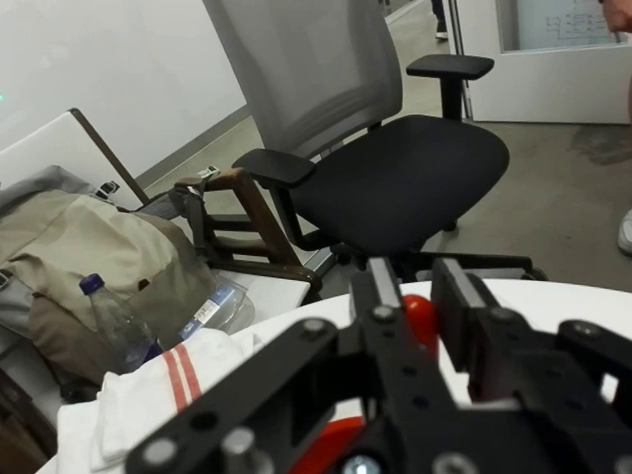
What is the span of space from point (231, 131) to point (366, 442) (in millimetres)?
3437

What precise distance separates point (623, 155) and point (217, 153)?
224.4 centimetres

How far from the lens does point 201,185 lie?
3.702 feet

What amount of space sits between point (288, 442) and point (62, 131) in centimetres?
127.5

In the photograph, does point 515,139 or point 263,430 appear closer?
point 263,430

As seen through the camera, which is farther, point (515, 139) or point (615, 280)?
point (515, 139)

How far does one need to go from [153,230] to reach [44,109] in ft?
6.057

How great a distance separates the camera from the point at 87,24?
8.550ft

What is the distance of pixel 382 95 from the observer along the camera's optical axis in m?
1.332

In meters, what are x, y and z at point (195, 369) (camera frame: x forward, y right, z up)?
(0.503, -0.125, -0.138)

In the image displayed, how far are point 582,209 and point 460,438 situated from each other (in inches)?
69.08

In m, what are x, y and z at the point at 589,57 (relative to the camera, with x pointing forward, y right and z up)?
(1.815, 1.034, 0.679)

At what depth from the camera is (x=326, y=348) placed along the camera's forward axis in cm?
11.1

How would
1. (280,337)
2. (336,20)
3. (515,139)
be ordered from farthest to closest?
(515,139)
(336,20)
(280,337)

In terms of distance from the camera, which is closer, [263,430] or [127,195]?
[263,430]

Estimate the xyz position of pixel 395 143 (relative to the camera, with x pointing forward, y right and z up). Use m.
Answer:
(1.279, 0.211, 0.249)

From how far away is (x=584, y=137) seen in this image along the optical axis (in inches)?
75.95

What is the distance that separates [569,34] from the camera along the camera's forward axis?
6.089 ft

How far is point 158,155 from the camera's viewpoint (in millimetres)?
3007

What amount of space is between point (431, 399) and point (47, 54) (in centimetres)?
291.3

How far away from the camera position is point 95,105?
2684 mm

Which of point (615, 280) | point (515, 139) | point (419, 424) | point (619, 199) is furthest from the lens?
point (515, 139)

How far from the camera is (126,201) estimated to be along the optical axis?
1.295m
